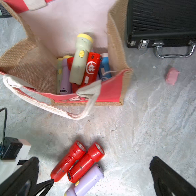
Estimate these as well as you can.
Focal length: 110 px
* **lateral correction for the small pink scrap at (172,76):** Right
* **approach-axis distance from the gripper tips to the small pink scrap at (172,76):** 27.8 cm
